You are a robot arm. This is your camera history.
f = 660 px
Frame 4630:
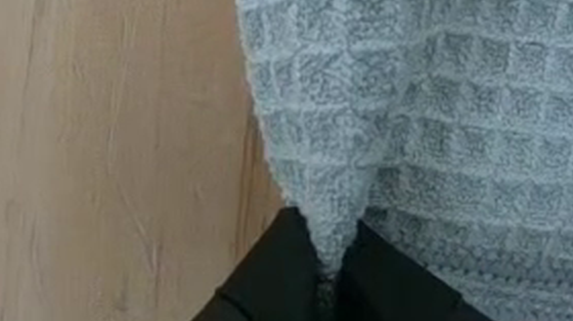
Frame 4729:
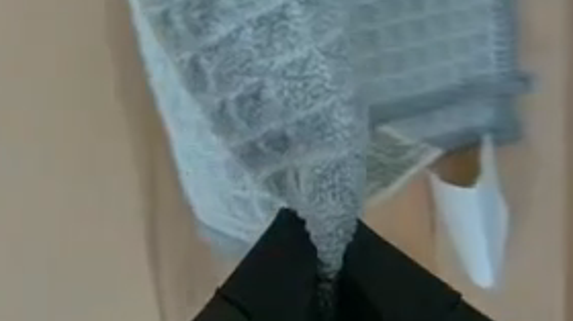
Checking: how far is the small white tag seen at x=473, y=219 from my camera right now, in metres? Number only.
0.203
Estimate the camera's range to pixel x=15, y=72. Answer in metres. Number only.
0.155
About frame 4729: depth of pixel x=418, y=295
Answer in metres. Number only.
0.077
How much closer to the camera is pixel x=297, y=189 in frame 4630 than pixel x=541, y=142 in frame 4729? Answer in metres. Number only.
0.109
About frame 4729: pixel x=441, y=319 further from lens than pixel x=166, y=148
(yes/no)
no
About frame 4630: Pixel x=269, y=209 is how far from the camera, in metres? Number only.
0.108
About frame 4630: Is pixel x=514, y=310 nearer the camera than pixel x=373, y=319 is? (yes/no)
no
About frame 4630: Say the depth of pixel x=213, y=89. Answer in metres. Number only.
0.103
